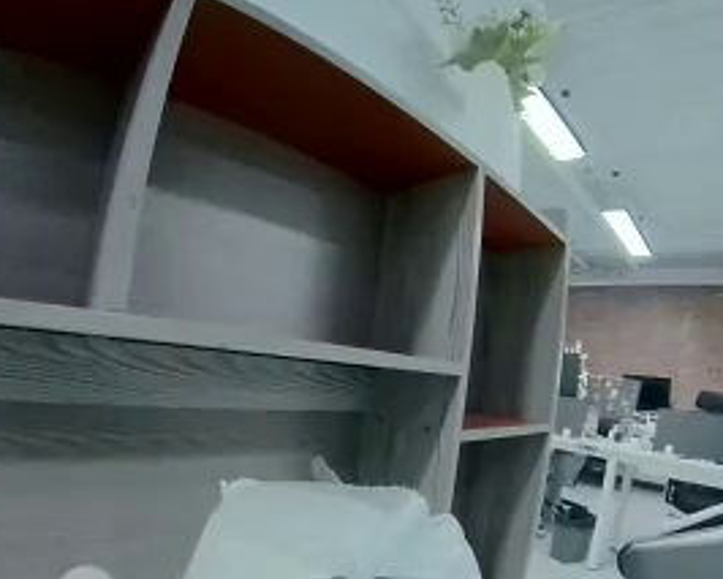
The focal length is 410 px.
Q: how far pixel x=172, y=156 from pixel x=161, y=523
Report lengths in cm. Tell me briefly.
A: I'd say 31.7 cm.
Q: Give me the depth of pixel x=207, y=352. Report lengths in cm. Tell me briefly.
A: The depth is 32.4 cm.
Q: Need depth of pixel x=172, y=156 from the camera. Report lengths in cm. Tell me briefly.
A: About 33.8 cm from the camera.
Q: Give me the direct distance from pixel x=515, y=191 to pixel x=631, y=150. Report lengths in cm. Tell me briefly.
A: Around 316.8 cm, point to point.
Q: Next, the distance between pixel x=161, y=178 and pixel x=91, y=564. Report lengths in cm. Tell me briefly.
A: That's roughly 32.7 cm.
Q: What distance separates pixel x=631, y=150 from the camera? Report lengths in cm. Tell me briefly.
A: It's 283.7 cm away.
